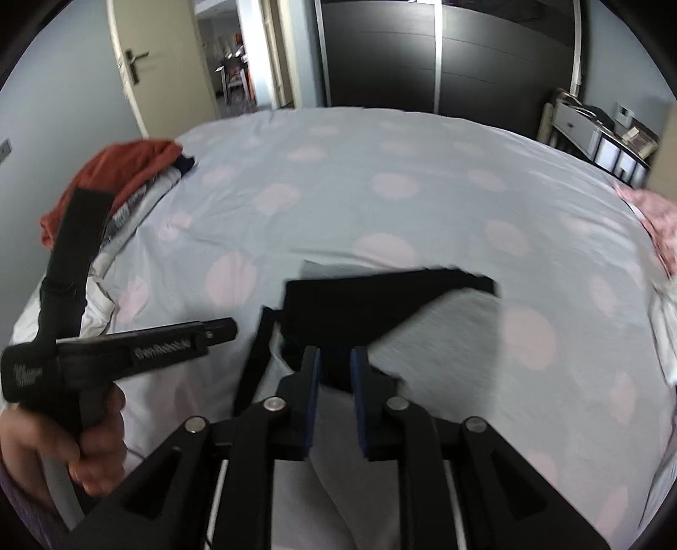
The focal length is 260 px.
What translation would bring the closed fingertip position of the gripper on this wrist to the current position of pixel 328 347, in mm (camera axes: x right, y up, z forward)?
(-8, -12, 75)

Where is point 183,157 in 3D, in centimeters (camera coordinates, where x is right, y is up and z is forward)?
(-33.2, 28.0, 44.5)

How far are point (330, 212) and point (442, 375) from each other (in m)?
0.230

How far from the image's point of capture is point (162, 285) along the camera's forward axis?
272mm

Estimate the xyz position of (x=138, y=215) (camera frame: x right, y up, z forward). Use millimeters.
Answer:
(-366, 132, 369)

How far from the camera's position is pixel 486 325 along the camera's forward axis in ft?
0.668

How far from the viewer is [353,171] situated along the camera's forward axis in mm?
382

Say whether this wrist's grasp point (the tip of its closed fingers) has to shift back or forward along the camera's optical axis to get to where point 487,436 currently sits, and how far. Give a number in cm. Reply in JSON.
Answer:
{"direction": "back", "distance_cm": 6.9}

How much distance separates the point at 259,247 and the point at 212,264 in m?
0.061

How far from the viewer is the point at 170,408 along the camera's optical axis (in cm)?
18.2

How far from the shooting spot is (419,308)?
0.699 ft

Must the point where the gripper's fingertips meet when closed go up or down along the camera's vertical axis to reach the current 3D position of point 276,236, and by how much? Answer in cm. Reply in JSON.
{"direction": "up", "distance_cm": 9.6}

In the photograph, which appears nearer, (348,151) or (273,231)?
(273,231)

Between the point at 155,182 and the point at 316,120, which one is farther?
the point at 316,120

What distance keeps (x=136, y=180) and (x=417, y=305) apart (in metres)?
0.507

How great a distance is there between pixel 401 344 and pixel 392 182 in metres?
0.251

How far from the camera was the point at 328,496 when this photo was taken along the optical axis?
139 mm

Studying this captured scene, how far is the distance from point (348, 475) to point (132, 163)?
56.1 cm

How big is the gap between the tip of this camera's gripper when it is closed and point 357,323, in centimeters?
8.7

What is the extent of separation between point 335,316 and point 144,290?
25.4cm

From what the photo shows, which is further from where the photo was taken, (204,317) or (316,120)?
(316,120)

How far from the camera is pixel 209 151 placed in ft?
1.764

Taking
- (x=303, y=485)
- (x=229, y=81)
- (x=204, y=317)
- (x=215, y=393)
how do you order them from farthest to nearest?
(x=229, y=81), (x=204, y=317), (x=215, y=393), (x=303, y=485)

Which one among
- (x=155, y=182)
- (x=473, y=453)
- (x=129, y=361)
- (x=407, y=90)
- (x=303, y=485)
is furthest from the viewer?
(x=407, y=90)

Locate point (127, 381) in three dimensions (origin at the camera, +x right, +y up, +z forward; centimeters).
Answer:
(-22.1, -10.0, 19.7)

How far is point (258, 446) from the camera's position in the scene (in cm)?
5.9

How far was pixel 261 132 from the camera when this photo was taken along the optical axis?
1.851ft
